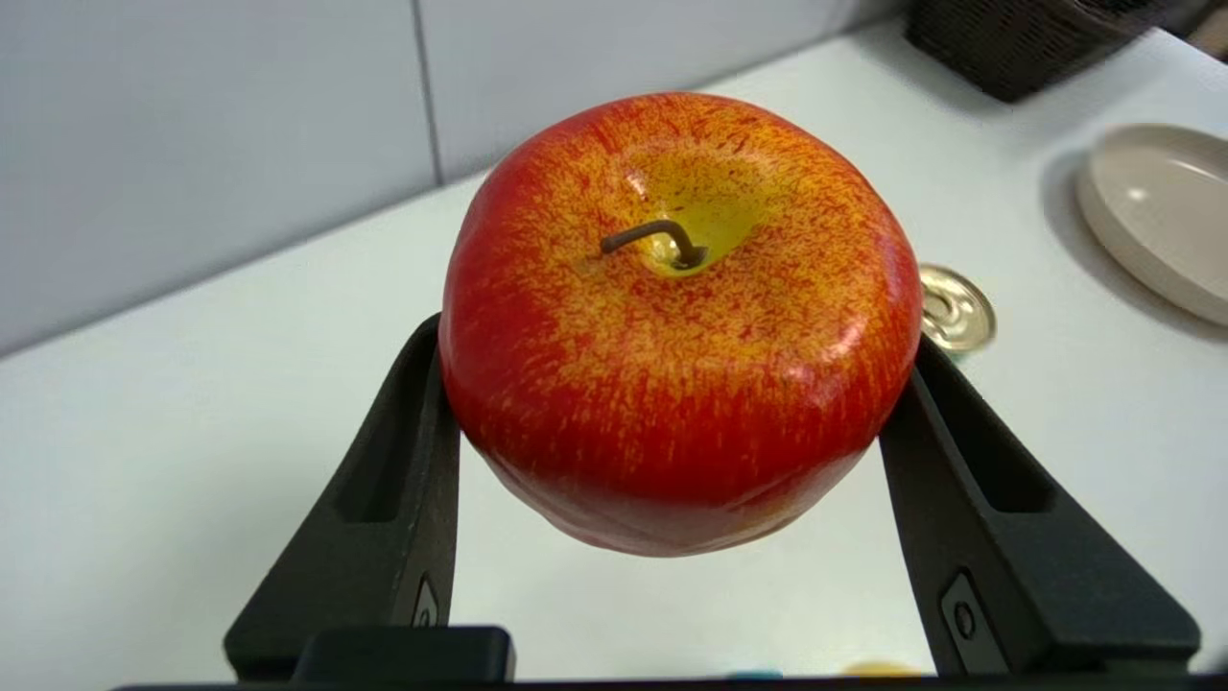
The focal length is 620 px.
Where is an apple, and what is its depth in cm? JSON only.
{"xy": [679, 327], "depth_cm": 7.7}
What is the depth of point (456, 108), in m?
0.403
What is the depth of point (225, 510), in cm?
29.9
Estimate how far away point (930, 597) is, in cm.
8.9
